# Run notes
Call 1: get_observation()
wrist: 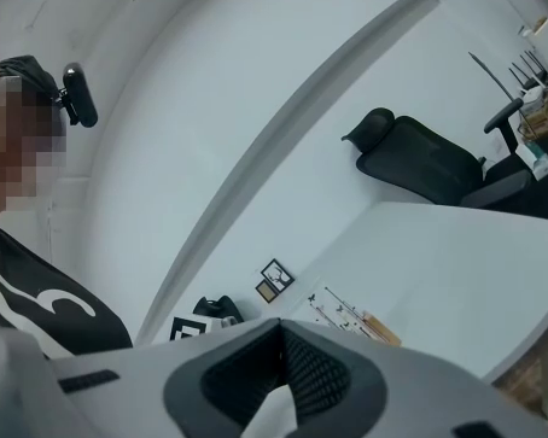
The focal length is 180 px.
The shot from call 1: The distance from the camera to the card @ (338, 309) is 20.8 cm.
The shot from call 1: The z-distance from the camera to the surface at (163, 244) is 128.6 cm.
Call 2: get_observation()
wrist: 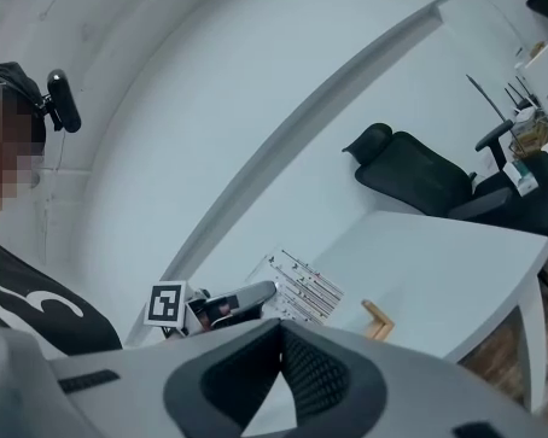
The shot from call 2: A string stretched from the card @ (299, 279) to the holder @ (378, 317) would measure 14.1 cm.
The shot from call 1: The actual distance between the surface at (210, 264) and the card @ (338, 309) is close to 128.4 cm.
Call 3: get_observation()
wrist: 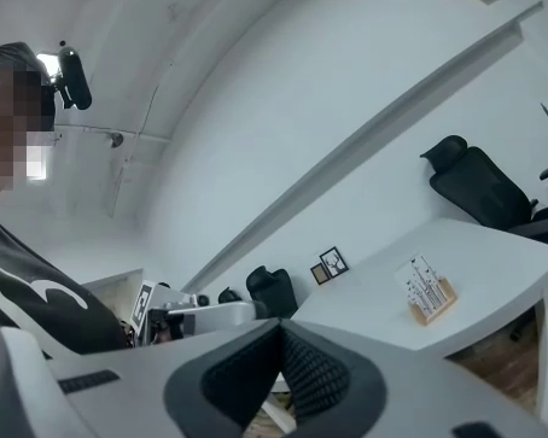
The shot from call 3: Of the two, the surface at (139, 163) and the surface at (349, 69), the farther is the surface at (139, 163).
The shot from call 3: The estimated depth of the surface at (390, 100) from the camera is 85.2 cm.
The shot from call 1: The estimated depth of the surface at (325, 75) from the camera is 88.1 cm.
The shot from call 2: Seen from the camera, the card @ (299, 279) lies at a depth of 27.9 cm.
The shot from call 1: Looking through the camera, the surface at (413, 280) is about 25.8 cm away.
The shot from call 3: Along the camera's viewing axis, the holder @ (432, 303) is 27.8 cm out.
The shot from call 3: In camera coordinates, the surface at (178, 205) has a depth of 204.4 cm.
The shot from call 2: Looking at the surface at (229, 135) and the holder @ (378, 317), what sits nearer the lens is the holder @ (378, 317).
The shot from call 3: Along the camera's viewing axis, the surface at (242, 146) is 146.7 cm out.
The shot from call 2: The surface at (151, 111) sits 124.9 cm from the camera.
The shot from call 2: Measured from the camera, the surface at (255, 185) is 118.6 cm away.
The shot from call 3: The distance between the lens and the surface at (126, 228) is 267.3 cm.
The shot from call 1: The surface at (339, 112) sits 91.6 cm from the camera.
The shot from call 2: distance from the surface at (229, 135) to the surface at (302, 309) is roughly 108.5 cm
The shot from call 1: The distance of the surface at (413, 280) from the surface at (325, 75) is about 112.2 cm.
